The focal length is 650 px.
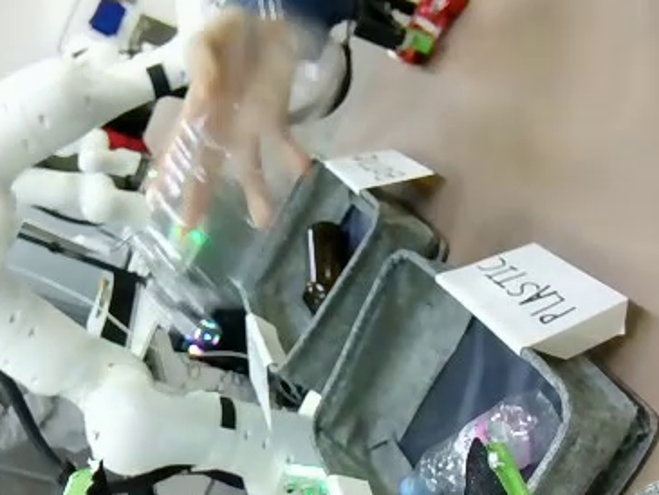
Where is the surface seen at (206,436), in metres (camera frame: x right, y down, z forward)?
(-0.172, 0.266, 0.896)

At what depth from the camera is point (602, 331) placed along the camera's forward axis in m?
0.449

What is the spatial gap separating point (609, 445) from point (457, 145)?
1.432 feet

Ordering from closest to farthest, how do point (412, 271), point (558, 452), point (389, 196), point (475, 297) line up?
point (558, 452)
point (475, 297)
point (412, 271)
point (389, 196)

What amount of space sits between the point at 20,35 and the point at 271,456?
500.6 cm

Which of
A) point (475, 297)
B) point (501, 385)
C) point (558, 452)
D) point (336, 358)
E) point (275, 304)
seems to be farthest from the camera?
point (275, 304)

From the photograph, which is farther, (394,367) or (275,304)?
(275,304)

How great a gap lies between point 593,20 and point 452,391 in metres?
0.399

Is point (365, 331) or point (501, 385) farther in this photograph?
point (365, 331)

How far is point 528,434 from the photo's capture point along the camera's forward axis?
47.3 cm

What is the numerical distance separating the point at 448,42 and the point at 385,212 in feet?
1.004

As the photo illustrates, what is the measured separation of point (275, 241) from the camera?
0.933 meters

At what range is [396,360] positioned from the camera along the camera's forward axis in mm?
643

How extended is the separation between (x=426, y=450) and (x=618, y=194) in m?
0.289

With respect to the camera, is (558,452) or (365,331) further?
(365,331)

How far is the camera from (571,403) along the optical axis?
379mm

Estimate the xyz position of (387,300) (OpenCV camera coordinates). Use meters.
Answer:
(0.055, 0.050, 0.625)

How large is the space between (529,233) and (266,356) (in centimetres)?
32.8

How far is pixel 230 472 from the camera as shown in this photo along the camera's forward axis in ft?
3.149

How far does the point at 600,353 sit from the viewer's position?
48.7cm

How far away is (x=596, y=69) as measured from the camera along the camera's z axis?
1.938 ft

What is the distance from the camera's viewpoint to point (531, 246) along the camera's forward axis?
21.59 inches

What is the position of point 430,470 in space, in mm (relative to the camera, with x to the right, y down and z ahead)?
(92, 195, 557)
